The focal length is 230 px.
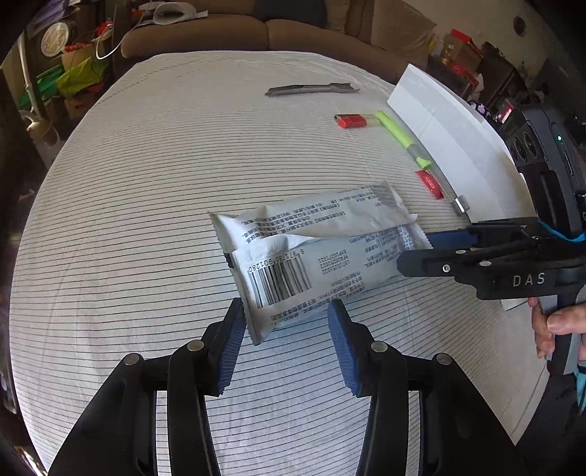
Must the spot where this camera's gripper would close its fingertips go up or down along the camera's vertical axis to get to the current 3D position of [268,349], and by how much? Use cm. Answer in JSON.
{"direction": "down", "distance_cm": 2.7}

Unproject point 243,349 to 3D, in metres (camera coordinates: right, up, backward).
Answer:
(-0.026, -0.061, -0.118)

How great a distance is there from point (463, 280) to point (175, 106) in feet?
1.02

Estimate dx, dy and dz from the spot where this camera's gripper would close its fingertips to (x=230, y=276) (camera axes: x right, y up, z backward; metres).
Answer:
(-0.036, 0.014, -0.006)

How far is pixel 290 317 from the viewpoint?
0.12 meters

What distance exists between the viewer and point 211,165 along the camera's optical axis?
17.3 centimetres

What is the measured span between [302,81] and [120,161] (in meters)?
0.30

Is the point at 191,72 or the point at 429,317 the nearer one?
the point at 429,317

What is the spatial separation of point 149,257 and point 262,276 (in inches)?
3.08

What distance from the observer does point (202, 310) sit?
12.2 centimetres

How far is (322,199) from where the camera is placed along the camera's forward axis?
15.1 cm

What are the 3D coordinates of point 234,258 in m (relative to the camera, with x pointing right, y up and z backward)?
(-0.030, -0.008, -0.122)

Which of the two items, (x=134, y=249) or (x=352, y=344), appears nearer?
(x=352, y=344)

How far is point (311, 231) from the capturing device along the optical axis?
0.13 m

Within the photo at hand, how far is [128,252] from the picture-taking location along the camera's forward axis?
4.89 inches

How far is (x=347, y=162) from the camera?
8.51 inches

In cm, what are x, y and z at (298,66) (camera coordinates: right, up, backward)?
(1.9, 33.6, -33.1)

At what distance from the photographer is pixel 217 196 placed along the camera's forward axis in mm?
160

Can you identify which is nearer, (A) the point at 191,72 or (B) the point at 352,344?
(B) the point at 352,344

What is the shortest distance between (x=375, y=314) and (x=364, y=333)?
68mm

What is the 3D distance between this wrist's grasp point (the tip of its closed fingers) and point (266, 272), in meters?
0.03

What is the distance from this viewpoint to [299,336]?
5.08 inches

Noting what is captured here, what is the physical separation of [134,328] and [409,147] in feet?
1.18

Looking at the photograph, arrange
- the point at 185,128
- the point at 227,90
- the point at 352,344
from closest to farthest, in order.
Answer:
the point at 352,344 → the point at 185,128 → the point at 227,90

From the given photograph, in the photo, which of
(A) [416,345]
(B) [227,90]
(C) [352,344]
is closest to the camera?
(C) [352,344]

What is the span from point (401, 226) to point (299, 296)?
10.5cm

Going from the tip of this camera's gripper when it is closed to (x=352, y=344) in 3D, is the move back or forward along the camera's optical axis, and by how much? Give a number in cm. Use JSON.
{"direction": "back", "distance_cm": 4.9}
